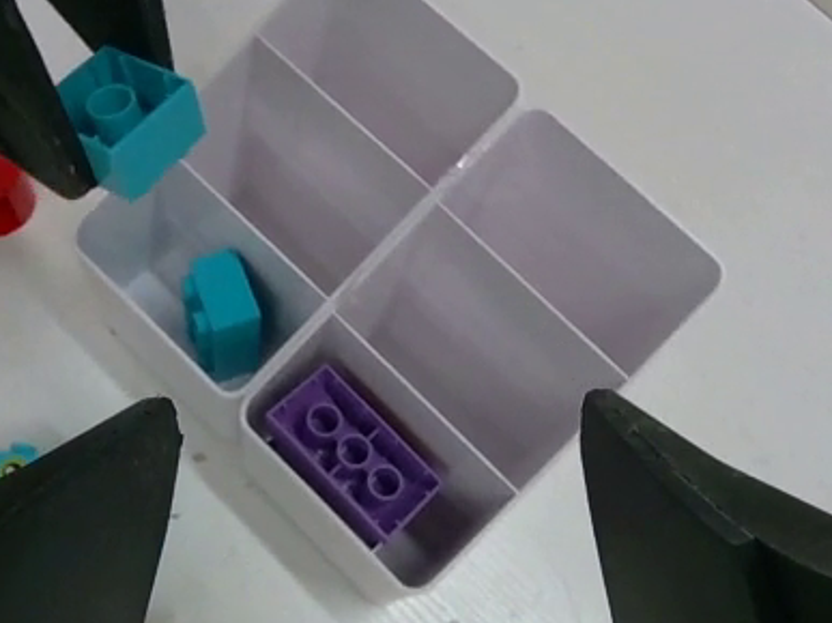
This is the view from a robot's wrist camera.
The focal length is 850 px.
Could you tell me the width of the purple brick at [330, 435]?
[a] 0.8 centimeters
[b] 7.4 centimeters
[c] 3.5 centimeters
[d] 1.7 centimeters
c
Estimate the physical length of the purple brick at [330, 435] from the picture.
[a] 9.8 centimeters
[b] 6.5 centimeters
b
